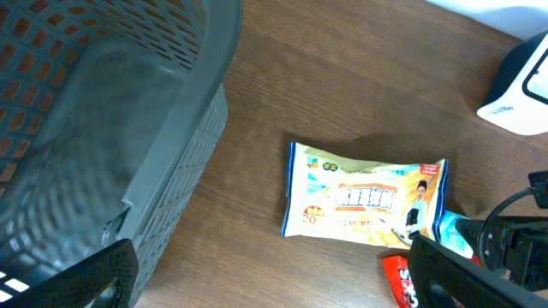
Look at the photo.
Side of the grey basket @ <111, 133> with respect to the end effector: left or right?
Left
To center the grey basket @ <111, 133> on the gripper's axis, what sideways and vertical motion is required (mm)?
Left by 237 mm and down by 75 mm
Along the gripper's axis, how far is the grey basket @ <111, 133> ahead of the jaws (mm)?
Around 302 mm
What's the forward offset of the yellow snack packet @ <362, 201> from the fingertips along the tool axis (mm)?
Around 252 mm
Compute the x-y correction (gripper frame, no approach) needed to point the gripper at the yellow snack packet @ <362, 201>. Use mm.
Right by 123 mm and down by 159 mm
